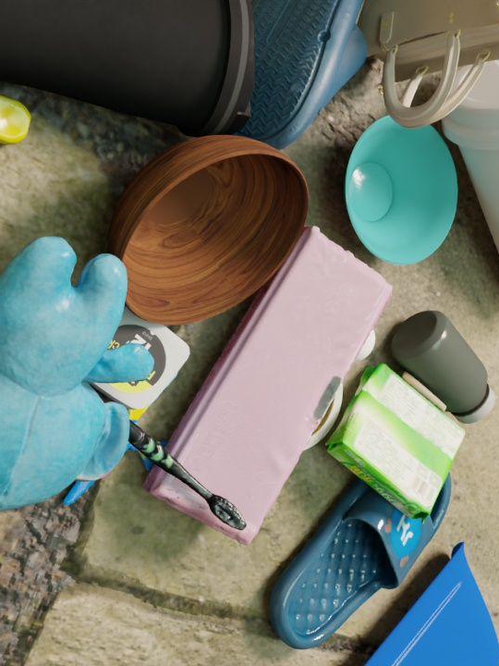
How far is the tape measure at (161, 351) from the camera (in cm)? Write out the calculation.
Edges: (164, 325), (127, 408)
Actual size across the line of sight: about 6.4 cm
Size in pixels = sqrt((164 - 127)^2 + (408 - 325)^2) = 91 px
Focal length: about 850 px
Distance = focal length * actual size / size in pixels = 850 * 6.4 / 91 = 59.8 cm
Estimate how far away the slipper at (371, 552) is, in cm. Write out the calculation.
Edges: (449, 477), (325, 640)
Actual size across the line of sight: about 17.7 cm
Size in pixels = sqrt((449 - 325)^2 + (640 - 477)^2) = 205 px
Distance = focal length * actual size / size in pixels = 850 * 17.7 / 205 = 73.4 cm
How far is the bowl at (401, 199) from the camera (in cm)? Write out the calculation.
Edges: (390, 117), (390, 263)
Actual size across the line of sight: about 12.2 cm
Size in pixels = 263 - 117 = 146 px
Distance = focal length * actual size / size in pixels = 850 * 12.2 / 146 = 71.0 cm
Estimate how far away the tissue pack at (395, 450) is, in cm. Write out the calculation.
Edges: (349, 403), (445, 480)
Actual size across the line of sight: about 10.6 cm
Size in pixels = sqrt((445 - 349)^2 + (480 - 403)^2) = 123 px
Distance = focal length * actual size / size in pixels = 850 * 10.6 / 123 = 73.3 cm
